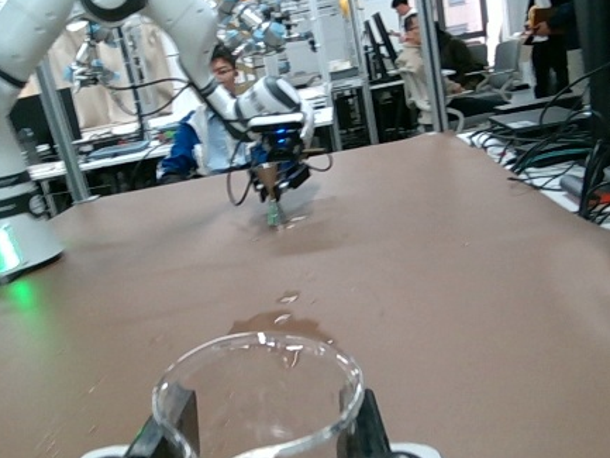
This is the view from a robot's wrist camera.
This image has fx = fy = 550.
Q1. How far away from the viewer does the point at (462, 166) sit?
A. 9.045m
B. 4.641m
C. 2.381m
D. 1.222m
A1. D

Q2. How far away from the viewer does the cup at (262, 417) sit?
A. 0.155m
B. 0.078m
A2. A

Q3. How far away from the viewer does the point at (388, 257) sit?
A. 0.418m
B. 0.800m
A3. B

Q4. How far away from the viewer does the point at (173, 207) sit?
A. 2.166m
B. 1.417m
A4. B

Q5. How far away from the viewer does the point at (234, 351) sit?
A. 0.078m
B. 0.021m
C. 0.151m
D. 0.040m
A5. C

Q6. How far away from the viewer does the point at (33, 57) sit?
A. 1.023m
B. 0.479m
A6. A

